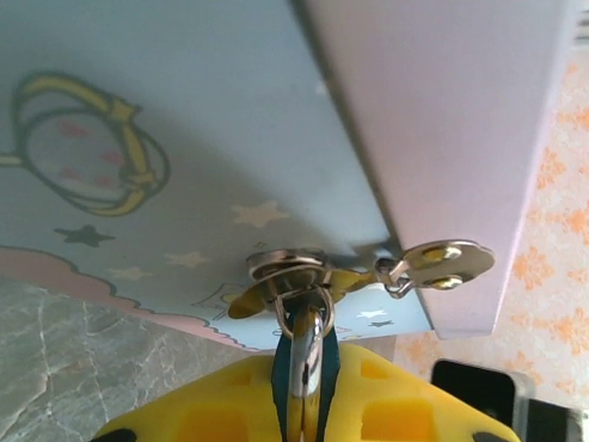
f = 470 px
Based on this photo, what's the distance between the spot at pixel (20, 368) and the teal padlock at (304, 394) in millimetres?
About 94 millimetres.

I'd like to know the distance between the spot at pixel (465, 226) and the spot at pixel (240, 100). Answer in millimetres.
Roughly 41 millimetres in a straight line.

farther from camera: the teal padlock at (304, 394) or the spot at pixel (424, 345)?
Farther: the spot at pixel (424, 345)

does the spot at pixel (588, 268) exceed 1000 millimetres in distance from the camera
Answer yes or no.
No.

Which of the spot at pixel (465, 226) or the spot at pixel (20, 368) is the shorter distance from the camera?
The spot at pixel (465, 226) is nearer the lens.

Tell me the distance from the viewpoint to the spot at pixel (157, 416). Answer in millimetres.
I'd estimate 68 millimetres.

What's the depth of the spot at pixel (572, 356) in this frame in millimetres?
Roughly 606 millimetres from the viewpoint.

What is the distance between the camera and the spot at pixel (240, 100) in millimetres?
Looks like 43 millimetres.

